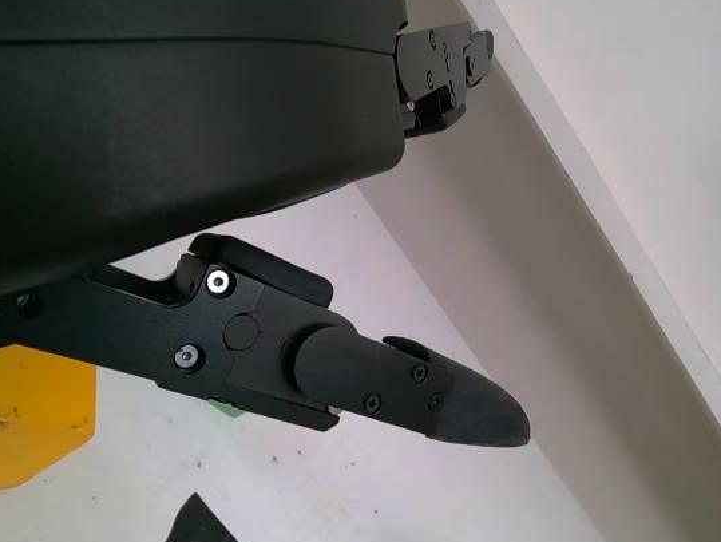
The distance separating the surface at 573,158 and the surface at 82,380 is roughly 327 mm.
Looking through the camera, the surface at 102,517 is about 192 mm away.
The straight-line distance between the surface at 660,175 and the surface at 102,517 is 467 mm.
The camera sees the surface at 82,380 at a depth of 156 mm.
The surface at 660,175 has a depth from the camera of 447 mm.
The difference in camera distance, the surface at 573,158 minus the surface at 213,470, is 113 mm.
From the viewpoint of this photo, the surface at 704,111 is 438 mm away.
